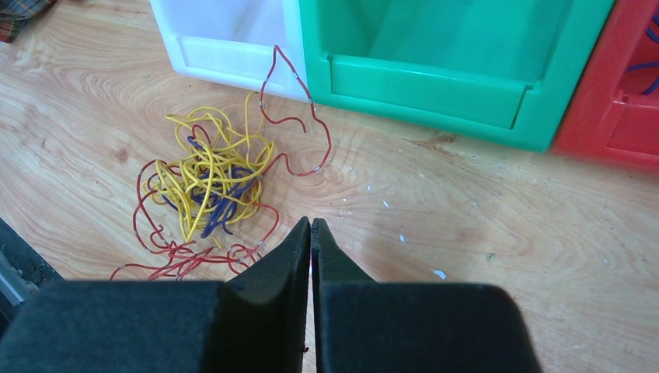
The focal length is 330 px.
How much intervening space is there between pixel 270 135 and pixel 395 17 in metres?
0.11

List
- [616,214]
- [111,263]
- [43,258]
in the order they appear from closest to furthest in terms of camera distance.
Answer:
[616,214], [111,263], [43,258]

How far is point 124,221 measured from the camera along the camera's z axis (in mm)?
269

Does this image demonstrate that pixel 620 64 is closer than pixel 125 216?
Yes

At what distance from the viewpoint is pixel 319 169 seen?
0.21 meters

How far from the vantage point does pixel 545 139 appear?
0.14 meters

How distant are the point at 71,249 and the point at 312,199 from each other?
9.12 inches

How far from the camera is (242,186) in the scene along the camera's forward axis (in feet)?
0.67

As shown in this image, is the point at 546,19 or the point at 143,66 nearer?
the point at 546,19

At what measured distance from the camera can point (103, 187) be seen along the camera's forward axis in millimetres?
290

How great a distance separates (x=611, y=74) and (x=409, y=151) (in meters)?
0.09

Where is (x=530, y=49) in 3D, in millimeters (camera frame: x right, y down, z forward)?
(109, -72, 177)

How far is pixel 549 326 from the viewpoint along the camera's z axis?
0.15m

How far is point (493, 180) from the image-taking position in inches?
6.70

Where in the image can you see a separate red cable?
[299,116]

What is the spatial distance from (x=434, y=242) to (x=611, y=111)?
0.09 metres

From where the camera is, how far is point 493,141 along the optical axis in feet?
0.49

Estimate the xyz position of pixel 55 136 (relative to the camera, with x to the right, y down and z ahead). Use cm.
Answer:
(-28.0, -5.0, 34.1)
